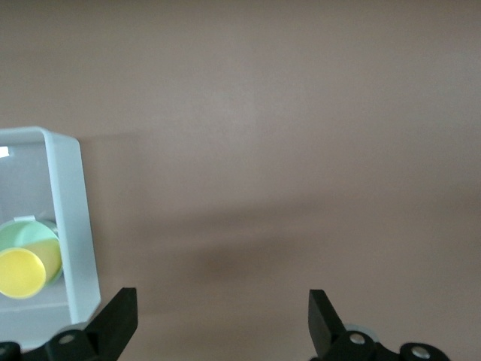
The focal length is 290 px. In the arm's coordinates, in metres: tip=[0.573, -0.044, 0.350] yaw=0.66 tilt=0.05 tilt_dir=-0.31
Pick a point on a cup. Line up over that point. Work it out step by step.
Cup: pixel (31, 259)
Going straight down, the gripper lands at: (231, 193)
Offset right in the image ≈ -0.307 m
Offset up in the image ≈ -0.083 m
Image right, in the arm's axes = (cos(yaw), sin(yaw)) = (cos(0.66), sin(0.66)) = (0.790, 0.613)
Image up, in the arm's axes = (-sin(yaw), cos(yaw)) = (-0.613, 0.790)
Move = offset right · image right + offset up · image up = -0.307 · (0.790, 0.613) + (-0.083) · (-0.613, 0.790) = (-0.192, -0.254) m
New position = tip + move = (0.573, -0.044) + (-0.192, -0.254) = (0.381, -0.298) m
Length of the move = √((-0.192)² + (-0.254)²) = 0.318 m
Lined up already (within 0.02 m)? 0.318 ≥ 0.02, so no
